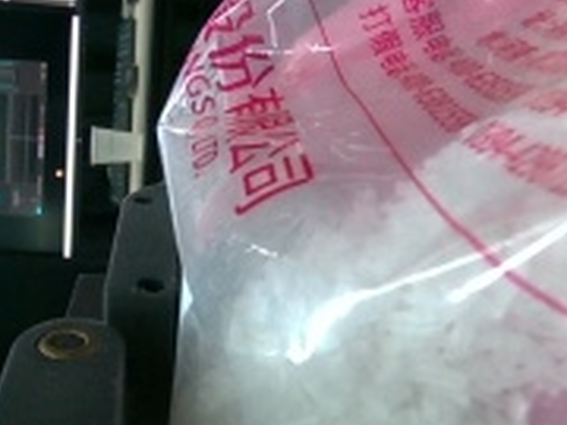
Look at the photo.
larger camera distance the spot at (x=130, y=136) or the spot at (x=86, y=7)	The spot at (x=86, y=7).
sensor-to-spot at (x=39, y=14) distance	1.61 metres.
closest to lens, the spot at (x=152, y=174) or the spot at (x=48, y=89)	The spot at (x=152, y=174).
depth at the spot at (x=137, y=4)	1.34 metres.
the spot at (x=137, y=4)–the spot at (x=130, y=136) distance	0.27 metres.
the spot at (x=39, y=14) to the spot at (x=48, y=89) dist	0.18 metres.
straight-line distance the spot at (x=152, y=174) to the spot at (x=86, y=7)	0.68 metres.
